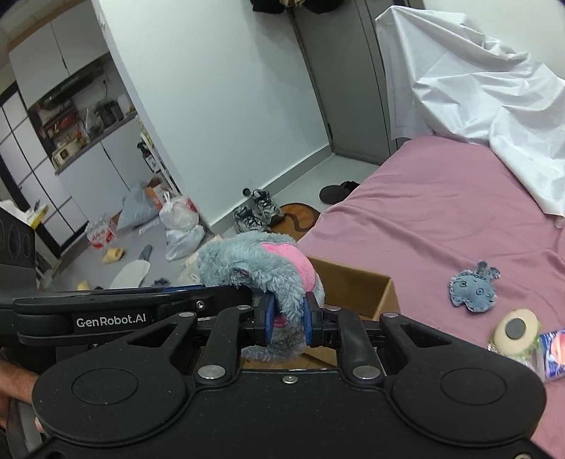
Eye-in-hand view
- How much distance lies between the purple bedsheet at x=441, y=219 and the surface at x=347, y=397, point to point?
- roughly 381 mm
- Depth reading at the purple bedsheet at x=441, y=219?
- roughly 355 mm
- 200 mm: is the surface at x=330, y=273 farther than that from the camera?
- yes
